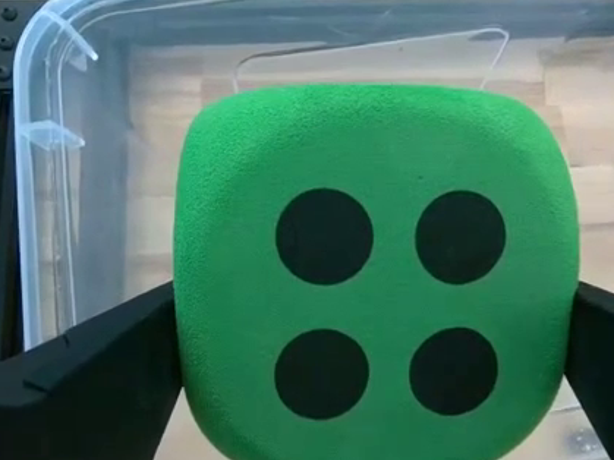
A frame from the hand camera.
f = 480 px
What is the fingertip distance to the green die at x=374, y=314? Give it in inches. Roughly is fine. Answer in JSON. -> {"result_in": 1}
